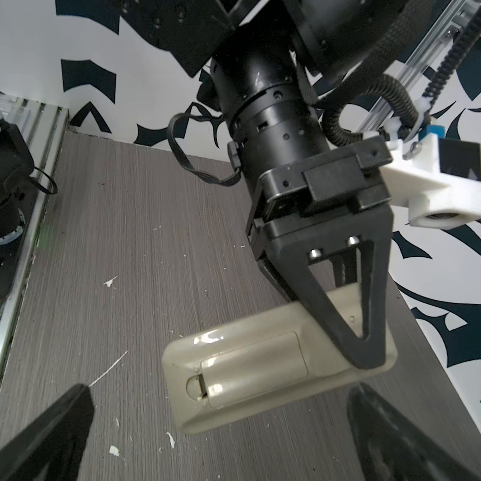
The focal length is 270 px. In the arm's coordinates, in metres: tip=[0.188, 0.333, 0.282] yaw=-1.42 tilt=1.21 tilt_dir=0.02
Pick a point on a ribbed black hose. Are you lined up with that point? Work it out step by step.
Ribbed black hose: at (385, 85)
Going straight down, the gripper lands at: (175, 432)
Error right in the picture ~ 0.073 m
Error up in the picture ~ 0.138 m
Picture right, in the arm's axes = (cos(yaw), sin(yaw)) = (cos(-1.42), sin(-1.42)) = (0.150, -0.989)
Picture up, in the arm's axes = (-sin(yaw), cos(yaw)) = (0.989, 0.150)
Move = error right * picture right + error up * picture up = 0.073 * (0.150, -0.989) + 0.138 * (0.989, 0.150) = (0.147, -0.051) m
New position = tip + move = (0.188, 0.333) + (0.147, -0.051) = (0.335, 0.282) m
Length of the move = sqrt(0.147**2 + (-0.051)**2) = 0.156 m
Lined up (within 0.02 m)? 0.156 >= 0.02, so no
